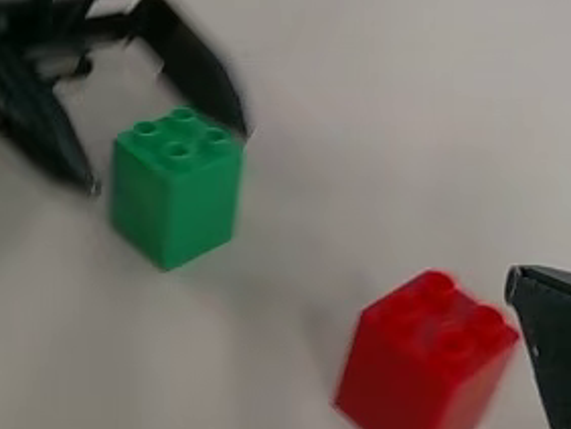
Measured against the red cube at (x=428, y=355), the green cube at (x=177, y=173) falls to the left in the image.
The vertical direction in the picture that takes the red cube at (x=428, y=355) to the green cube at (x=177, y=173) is up.
